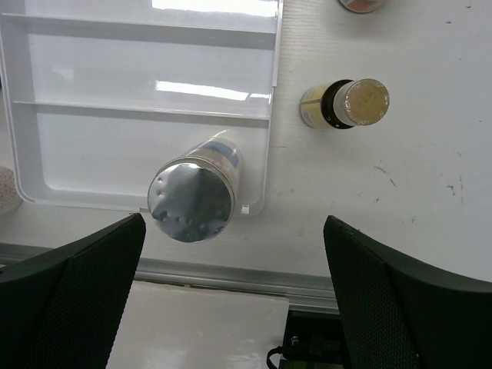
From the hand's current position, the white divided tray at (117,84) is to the left.
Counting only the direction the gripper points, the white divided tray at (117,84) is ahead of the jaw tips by 8.4 inches.
